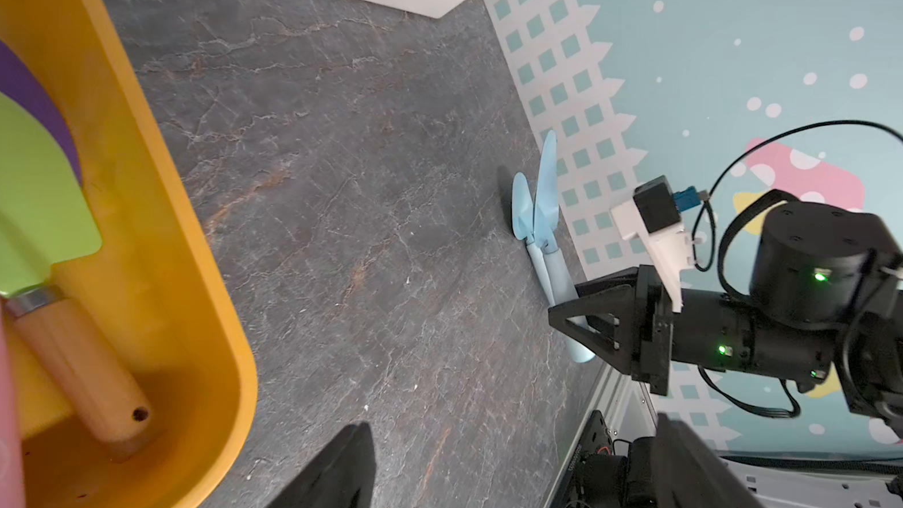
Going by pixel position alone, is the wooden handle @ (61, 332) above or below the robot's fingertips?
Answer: In the image, the wooden handle @ (61, 332) is above the robot's fingertips.
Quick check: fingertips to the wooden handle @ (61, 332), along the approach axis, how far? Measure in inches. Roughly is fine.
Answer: I'd say 3 in.
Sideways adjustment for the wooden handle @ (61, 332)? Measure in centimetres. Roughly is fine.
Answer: Looks like 21 cm left.
